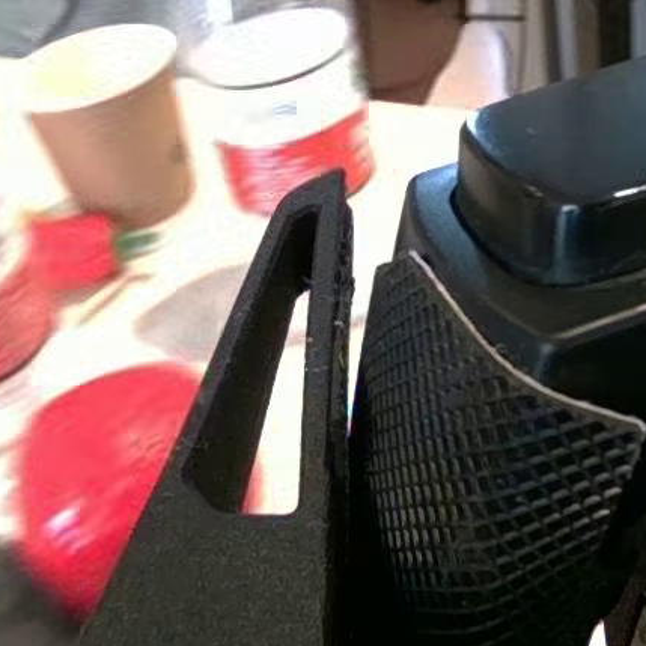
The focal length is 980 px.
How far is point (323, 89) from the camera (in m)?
0.366
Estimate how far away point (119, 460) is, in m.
0.293
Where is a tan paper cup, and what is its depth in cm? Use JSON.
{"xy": [104, 115], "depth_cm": 44.0}
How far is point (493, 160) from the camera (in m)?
0.079
